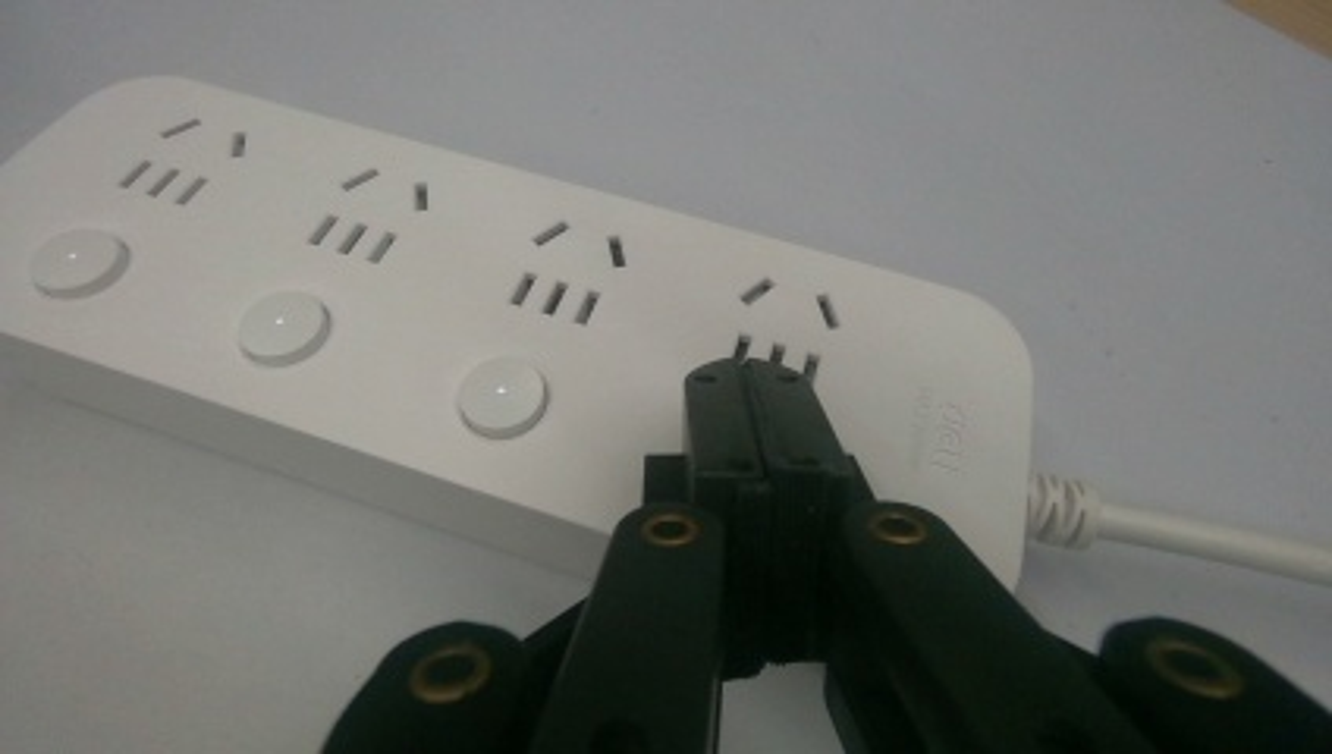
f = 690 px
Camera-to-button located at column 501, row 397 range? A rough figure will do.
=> approximately 11 cm
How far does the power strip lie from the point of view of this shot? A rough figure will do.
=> approximately 12 cm
